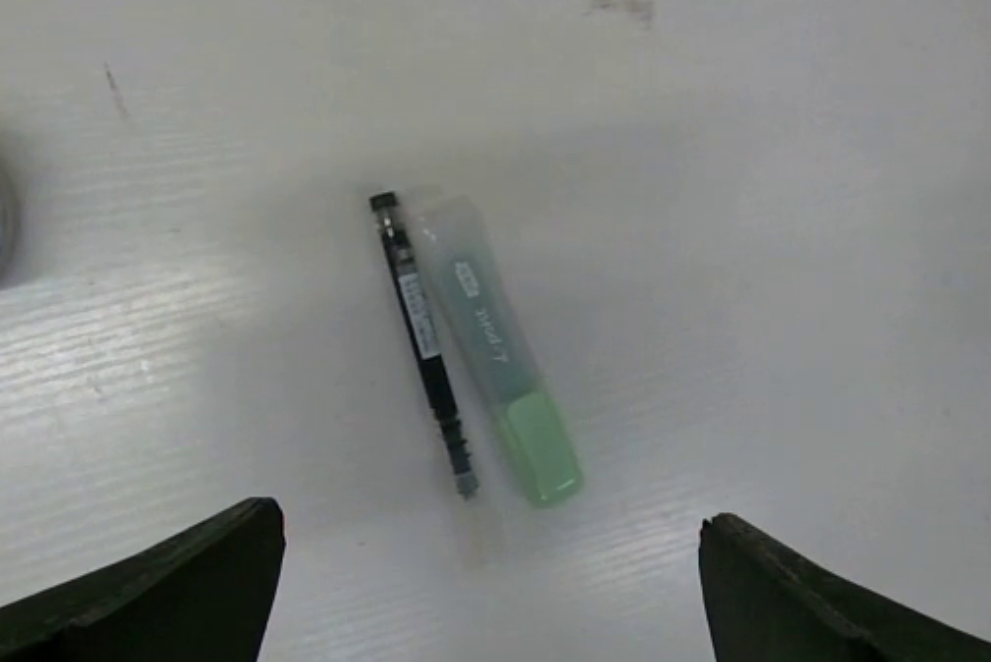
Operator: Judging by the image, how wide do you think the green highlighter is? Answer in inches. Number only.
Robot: 0.9
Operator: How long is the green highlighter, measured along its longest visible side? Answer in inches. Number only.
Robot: 4.7
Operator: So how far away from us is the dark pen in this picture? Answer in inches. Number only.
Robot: 10.4
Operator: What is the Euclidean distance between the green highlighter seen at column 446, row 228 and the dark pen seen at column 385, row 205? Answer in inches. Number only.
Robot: 0.9
